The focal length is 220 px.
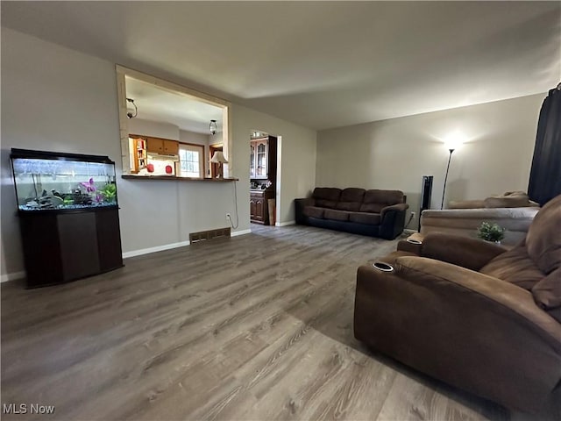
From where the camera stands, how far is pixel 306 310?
1.93 meters

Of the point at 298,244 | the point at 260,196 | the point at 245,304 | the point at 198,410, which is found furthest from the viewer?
the point at 260,196

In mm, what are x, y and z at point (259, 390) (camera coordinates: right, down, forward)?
(-113, 951, 1179)

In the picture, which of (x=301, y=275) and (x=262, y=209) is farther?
(x=262, y=209)

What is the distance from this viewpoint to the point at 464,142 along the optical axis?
425 cm

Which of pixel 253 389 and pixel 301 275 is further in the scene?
pixel 301 275

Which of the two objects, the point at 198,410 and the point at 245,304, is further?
the point at 245,304

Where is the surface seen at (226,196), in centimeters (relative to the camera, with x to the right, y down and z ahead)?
(-105, -28, 436)

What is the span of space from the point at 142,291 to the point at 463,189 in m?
5.48

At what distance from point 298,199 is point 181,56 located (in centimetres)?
391

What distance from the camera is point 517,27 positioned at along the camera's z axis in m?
2.05

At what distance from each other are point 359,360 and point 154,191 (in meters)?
3.34

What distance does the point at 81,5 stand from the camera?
1.87m

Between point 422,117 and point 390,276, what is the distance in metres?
4.70

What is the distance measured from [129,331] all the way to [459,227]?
3.49m

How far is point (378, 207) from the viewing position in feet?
16.3

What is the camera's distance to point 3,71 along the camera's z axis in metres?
2.19

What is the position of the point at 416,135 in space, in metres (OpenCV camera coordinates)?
(2.89, -1.59, 4.74)

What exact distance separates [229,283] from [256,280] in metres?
0.30

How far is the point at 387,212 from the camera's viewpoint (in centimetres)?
427

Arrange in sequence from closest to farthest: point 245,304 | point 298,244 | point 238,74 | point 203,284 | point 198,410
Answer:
point 198,410 < point 245,304 < point 203,284 < point 238,74 < point 298,244

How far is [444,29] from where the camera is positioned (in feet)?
6.84

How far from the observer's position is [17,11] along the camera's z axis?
76.8 inches
